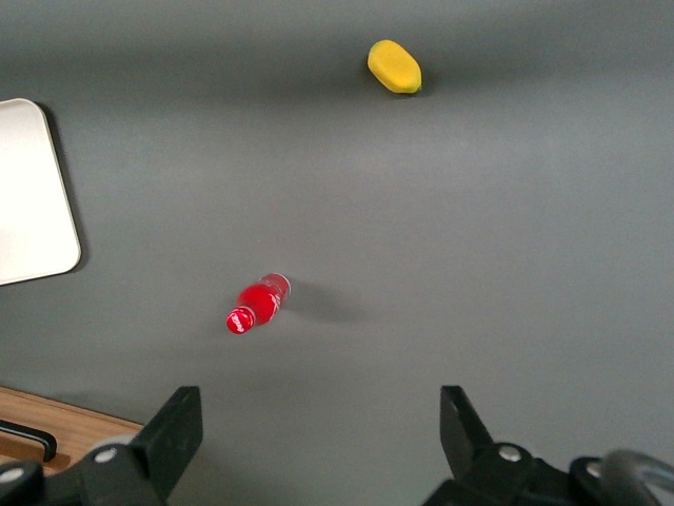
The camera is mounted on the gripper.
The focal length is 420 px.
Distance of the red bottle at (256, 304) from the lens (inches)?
Maybe 19.4 in.
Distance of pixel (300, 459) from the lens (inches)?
Maybe 26.5 in.
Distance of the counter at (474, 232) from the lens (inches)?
Maybe 23.8 in.
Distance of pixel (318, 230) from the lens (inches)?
Maybe 24.1 in.
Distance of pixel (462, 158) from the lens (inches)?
Maybe 23.2 in.
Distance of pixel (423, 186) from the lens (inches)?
Maybe 23.5 in.
